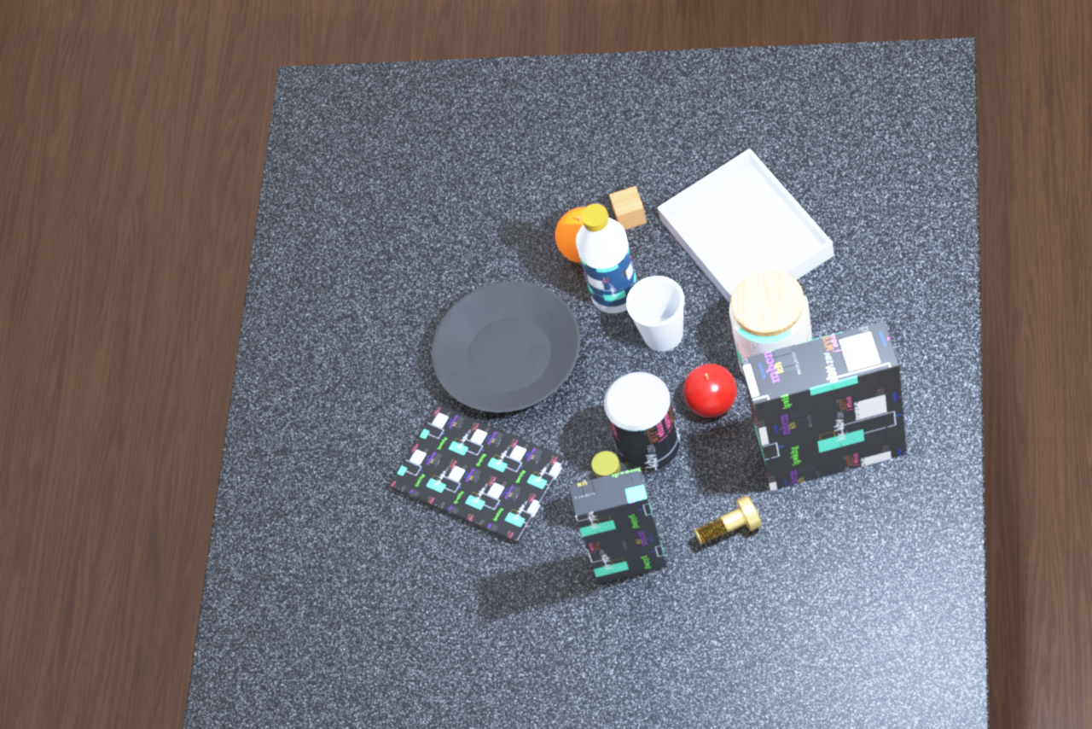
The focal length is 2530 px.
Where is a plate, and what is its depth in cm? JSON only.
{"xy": [506, 347], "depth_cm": 300.0}
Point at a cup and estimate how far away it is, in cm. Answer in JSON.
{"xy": [658, 312], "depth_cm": 297.6}
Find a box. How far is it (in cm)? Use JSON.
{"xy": [618, 525], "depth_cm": 272.0}
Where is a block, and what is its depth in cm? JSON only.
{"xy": [628, 207], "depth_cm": 303.3}
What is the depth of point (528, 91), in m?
3.18
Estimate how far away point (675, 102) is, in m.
3.14
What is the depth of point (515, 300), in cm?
301.8
